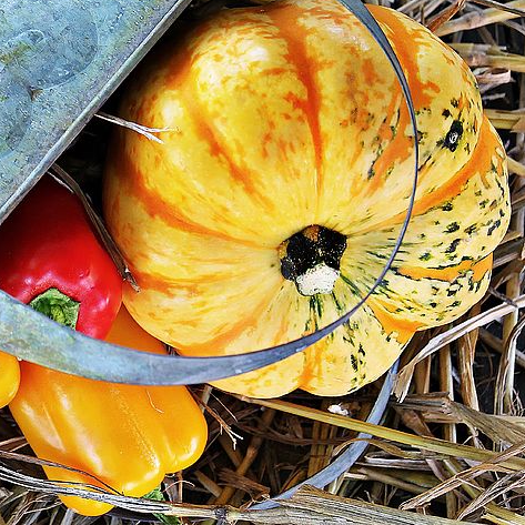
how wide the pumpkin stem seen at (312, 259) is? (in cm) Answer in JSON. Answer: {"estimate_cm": 2.3}
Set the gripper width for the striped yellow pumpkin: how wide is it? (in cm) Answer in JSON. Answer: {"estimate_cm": 14.5}
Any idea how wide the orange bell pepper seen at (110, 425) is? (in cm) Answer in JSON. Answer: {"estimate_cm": 8.0}
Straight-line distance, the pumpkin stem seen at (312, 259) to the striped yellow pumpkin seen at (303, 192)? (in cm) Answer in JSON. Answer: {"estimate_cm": 2.8}
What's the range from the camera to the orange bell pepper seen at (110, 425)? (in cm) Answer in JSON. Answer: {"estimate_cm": 56.8}
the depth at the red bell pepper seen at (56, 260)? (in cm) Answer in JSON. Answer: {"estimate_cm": 52.3}
